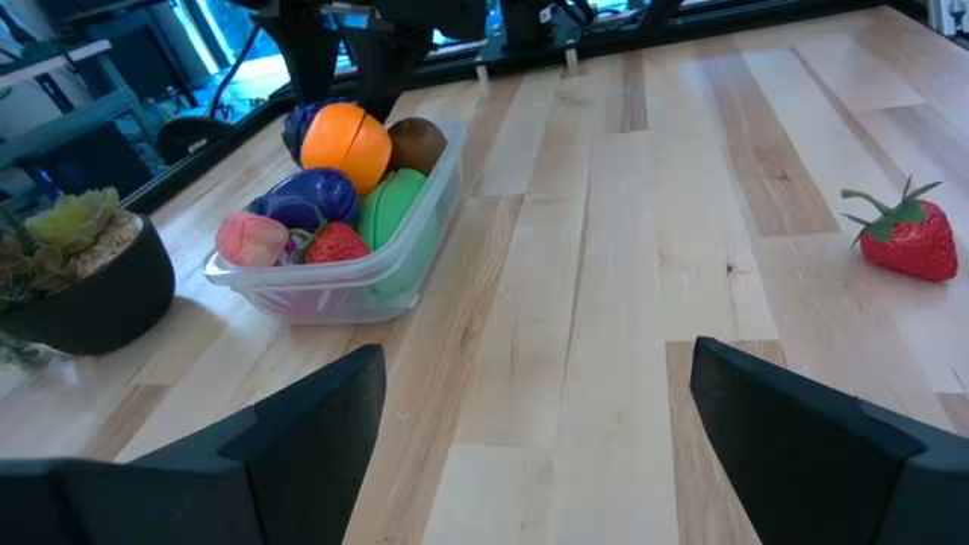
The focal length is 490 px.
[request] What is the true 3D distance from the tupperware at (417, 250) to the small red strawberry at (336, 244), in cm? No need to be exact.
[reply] ~5 cm
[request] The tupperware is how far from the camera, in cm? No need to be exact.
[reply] ~27 cm
